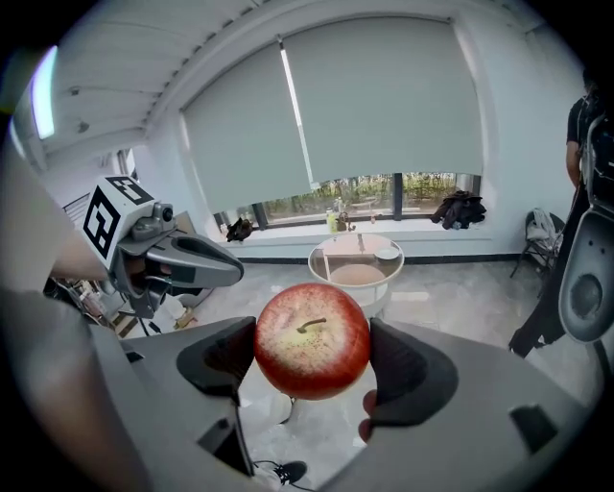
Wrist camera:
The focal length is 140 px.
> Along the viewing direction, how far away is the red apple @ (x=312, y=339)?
The camera is 6.7 cm from the red apple @ (x=312, y=339).
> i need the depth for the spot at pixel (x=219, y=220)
Depth: 241.9 cm.
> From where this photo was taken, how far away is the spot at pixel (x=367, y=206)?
Its depth is about 166.5 cm.
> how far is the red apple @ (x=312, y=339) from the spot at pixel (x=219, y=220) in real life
Just about 292.6 cm.
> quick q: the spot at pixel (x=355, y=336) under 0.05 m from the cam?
no
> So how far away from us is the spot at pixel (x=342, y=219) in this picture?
It's roughly 148.9 cm from the lens.
